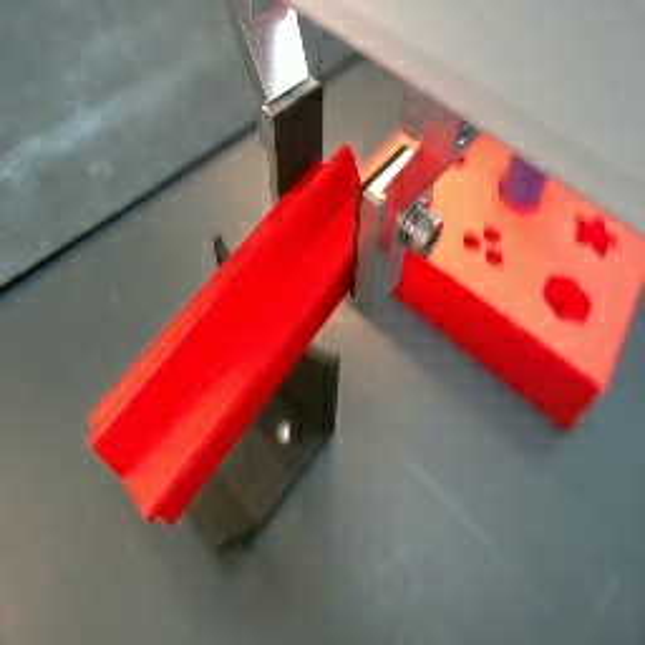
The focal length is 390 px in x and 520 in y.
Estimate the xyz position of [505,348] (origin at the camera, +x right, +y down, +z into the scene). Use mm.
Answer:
(147, 15, 303)

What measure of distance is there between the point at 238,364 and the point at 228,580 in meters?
0.174

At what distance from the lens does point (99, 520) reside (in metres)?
0.267

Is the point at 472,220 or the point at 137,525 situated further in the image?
the point at 472,220

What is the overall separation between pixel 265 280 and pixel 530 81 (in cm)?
9.0

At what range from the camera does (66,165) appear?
1.262 ft

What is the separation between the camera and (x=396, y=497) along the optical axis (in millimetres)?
276

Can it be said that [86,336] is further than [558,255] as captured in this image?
Yes

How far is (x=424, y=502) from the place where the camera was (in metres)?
0.274

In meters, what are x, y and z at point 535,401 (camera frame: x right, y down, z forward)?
(0.173, 0.047, 0.306)

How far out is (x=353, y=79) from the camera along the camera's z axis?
55.2cm

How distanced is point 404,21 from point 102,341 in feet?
1.103

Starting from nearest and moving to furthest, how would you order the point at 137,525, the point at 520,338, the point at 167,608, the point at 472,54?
the point at 472,54 < the point at 167,608 < the point at 137,525 < the point at 520,338

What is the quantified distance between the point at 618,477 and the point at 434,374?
0.456 feet

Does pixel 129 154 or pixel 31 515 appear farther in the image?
pixel 129 154

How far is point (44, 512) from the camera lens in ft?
0.883

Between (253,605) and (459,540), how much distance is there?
13.9cm

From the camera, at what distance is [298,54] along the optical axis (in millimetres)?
137

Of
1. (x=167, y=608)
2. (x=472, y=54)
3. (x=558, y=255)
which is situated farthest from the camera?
(x=558, y=255)

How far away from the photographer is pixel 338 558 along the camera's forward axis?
0.257m

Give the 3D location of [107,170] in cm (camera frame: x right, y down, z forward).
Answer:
(-21.5, -11.8, 40.2)

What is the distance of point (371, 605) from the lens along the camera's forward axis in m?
0.243

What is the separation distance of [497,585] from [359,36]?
26.3 cm
